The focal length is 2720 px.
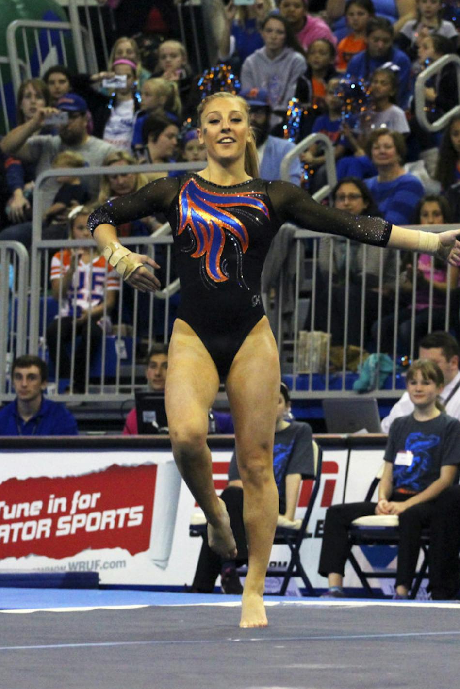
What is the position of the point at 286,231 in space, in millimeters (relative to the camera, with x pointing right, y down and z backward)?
(385, -779, -18656)

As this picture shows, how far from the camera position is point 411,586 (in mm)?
15154

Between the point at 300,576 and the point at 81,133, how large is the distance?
8731 millimetres

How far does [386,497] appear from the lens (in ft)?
51.4

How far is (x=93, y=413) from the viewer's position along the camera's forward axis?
65.0ft

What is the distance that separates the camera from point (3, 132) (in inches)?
1142

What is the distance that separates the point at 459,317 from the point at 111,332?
2.84m

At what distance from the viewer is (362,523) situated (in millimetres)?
15459

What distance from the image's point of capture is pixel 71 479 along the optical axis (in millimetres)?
17329

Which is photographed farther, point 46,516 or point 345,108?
point 345,108

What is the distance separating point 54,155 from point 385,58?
10.5ft

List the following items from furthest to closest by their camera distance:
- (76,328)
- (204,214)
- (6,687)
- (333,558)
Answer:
(76,328), (333,558), (204,214), (6,687)

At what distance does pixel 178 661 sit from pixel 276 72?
58.3 feet

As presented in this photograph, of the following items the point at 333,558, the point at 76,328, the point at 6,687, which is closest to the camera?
the point at 6,687

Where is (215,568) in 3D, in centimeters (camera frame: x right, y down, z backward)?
(-9, 129, -1571)

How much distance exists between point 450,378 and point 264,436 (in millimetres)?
7027

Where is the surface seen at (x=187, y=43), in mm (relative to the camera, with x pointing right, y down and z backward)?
(-477, -3344, -30221)

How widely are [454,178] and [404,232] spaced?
10.3 meters

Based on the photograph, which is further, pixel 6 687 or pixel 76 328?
pixel 76 328

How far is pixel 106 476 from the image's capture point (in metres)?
17.2

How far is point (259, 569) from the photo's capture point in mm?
9632

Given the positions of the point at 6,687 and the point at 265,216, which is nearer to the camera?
the point at 6,687

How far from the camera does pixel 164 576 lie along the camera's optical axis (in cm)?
1683
